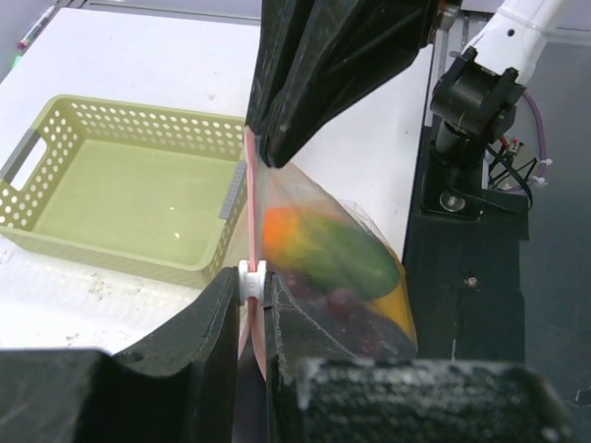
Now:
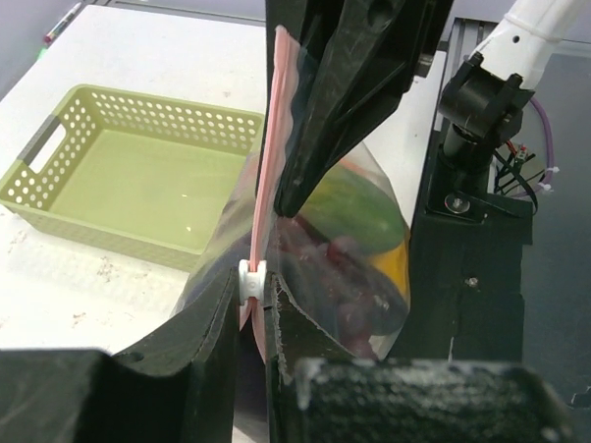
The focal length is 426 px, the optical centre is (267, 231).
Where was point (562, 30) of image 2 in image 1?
[556, 22]
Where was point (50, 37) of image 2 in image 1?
[24, 44]
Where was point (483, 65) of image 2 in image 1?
[477, 59]
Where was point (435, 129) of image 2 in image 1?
[426, 124]
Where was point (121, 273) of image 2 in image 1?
[113, 290]
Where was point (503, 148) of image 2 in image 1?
[496, 143]
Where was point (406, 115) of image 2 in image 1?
[396, 113]
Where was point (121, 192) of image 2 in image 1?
[108, 204]
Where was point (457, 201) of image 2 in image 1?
[452, 199]
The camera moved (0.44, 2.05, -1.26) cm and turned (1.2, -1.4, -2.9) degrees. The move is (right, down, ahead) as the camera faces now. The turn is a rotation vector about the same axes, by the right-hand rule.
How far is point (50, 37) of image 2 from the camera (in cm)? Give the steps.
Match in image 1: (24, 44)
Lens distortion: small
With the camera's turn undone = (24, 44) rotated by (-1.2, 1.4, 2.9) degrees = (49, 45)
Disparity in y = 45 - 37 = 8 px, too small to triangulate
Depth by eye ≈ 82.1 cm
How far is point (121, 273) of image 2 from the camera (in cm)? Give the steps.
Match in image 1: (113, 290)
Lens distortion: small
With the camera's turn undone = (113, 290) rotated by (-1.2, 1.4, 2.9) degrees = (121, 291)
Disparity in y = 291 - 273 = 18 px
Pixels from centre = 291 - 231 = 60 px
Depth = (focal length * move down - pixels from centre * move ahead) / disparity = (426 * 2.05 - 60 * (-1.26)) / 18 = (873.3 - (-75.6)) / 18 = 948.9 / 18 = 52.7 cm
